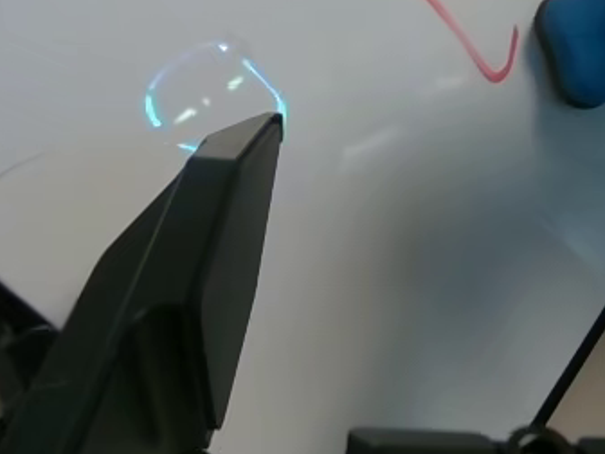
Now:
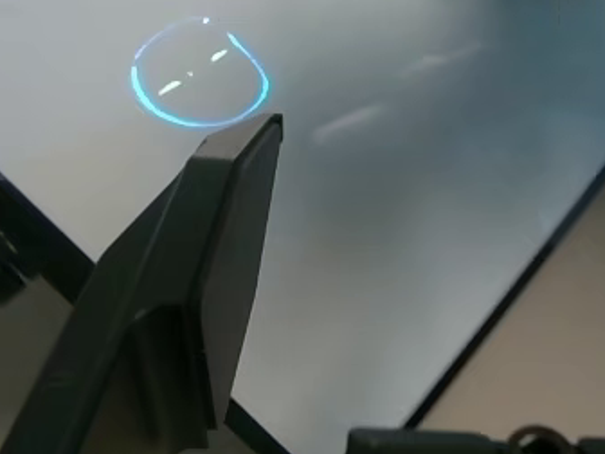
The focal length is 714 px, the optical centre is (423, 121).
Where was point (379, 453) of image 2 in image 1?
on the gripper
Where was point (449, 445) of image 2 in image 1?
on the gripper
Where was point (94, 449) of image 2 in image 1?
on the gripper
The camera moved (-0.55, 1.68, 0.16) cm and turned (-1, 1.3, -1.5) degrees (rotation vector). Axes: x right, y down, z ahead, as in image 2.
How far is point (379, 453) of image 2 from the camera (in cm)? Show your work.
Match in image 1: it moves with the camera, so can't triangulate
Estimated depth ≈ 6.0 cm
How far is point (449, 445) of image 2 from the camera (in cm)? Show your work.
Match in image 1: it moves with the camera, so can't triangulate
Estimated depth ≈ 6.1 cm
